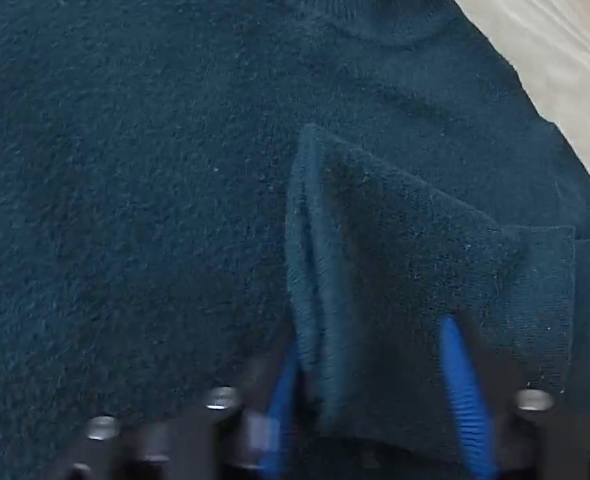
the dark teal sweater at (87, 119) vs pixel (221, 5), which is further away pixel (221, 5)
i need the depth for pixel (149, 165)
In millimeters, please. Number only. 109
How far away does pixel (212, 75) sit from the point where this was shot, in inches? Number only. 4.9
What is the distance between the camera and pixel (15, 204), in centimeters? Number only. 8.7
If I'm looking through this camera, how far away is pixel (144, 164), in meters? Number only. 0.109
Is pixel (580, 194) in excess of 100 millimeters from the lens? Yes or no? yes
